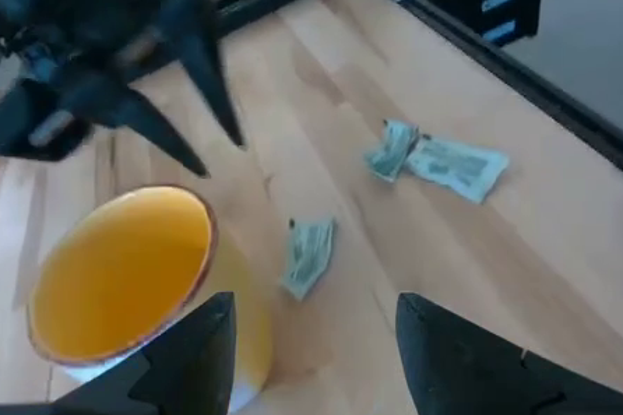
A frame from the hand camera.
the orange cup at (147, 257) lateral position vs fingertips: Left by 72 mm
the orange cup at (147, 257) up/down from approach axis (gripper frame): Down by 29 mm
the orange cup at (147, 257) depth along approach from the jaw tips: 102 mm
